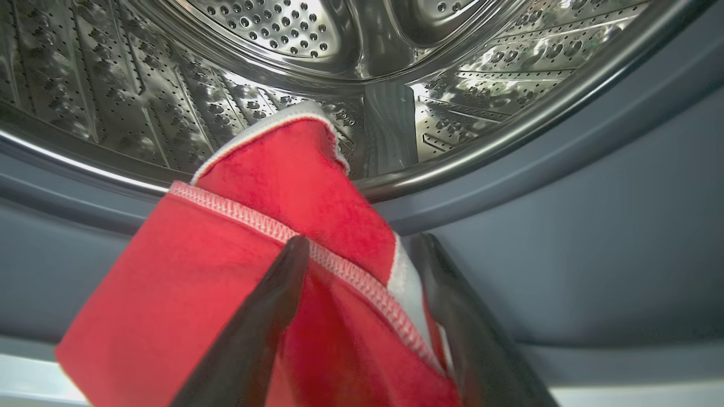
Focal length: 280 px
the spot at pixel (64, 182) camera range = 5.5 in
